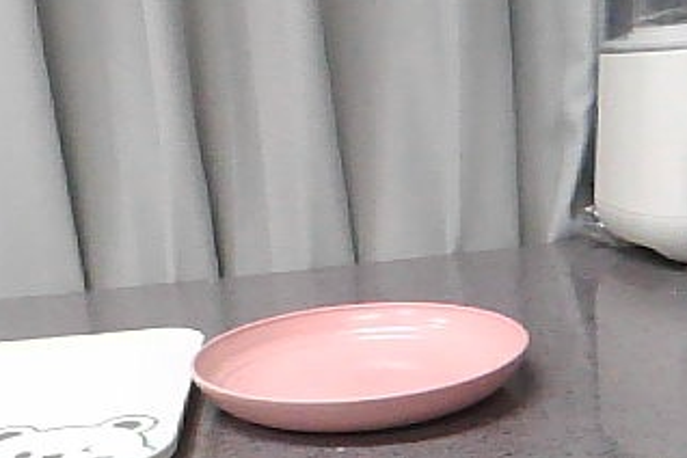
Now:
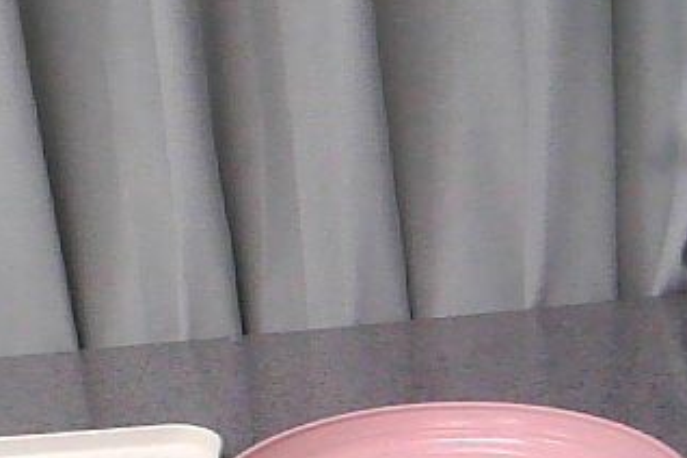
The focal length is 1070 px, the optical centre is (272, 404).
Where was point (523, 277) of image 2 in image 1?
[445, 230]
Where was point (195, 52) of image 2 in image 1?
[179, 49]
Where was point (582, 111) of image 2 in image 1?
[487, 94]
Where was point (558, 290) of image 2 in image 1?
[472, 239]
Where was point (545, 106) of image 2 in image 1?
[458, 91]
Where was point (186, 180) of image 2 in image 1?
[172, 151]
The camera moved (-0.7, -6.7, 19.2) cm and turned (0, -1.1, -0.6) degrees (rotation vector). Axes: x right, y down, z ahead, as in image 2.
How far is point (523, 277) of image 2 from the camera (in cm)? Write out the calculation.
Match in image 1: (445, 230)
Lens distortion: small
Without the rotation = (445, 230) rotated by (0, 1.1, 0.6) degrees = (468, 231)
Shift in x = 468 − 523 = -55 px
Pixels from centre = 468 − 272 = 196 px
Depth = (focal length × move right − pixels from centre × move ahead) / shift = (1070 × (-0.7) − 196 × 19.2) / (-55) = (-749 − 3763.2) / (-55) = -4512.2 / (-55) = 82.0 cm
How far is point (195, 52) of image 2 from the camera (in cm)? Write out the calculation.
Match in image 1: (179, 49)
Lens distortion: small
Without the rotation = (179, 49) rotated by (0, 1.1, 0.6) degrees = (203, 49)
Shift in x = 203 − 195 = 8 px, too small to triangulate
Depth ≈ 75.2 cm
